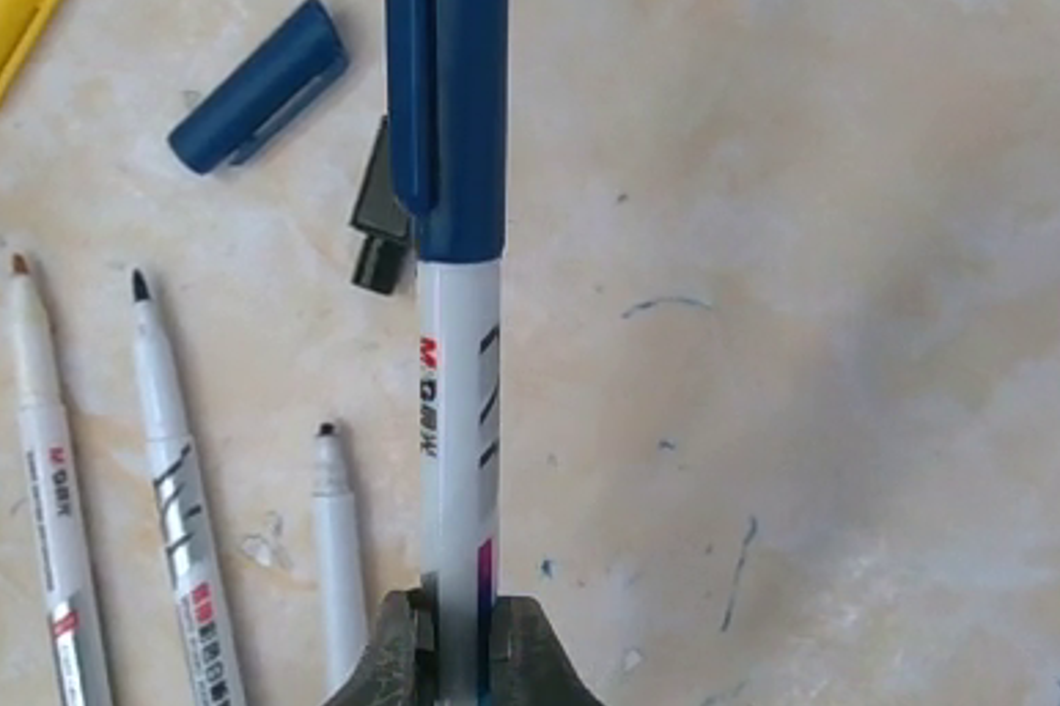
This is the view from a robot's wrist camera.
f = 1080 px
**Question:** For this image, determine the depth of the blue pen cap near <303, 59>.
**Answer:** Somewhere near 21 centimeters.

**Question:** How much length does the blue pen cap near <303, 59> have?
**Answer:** Probably 4 centimeters.

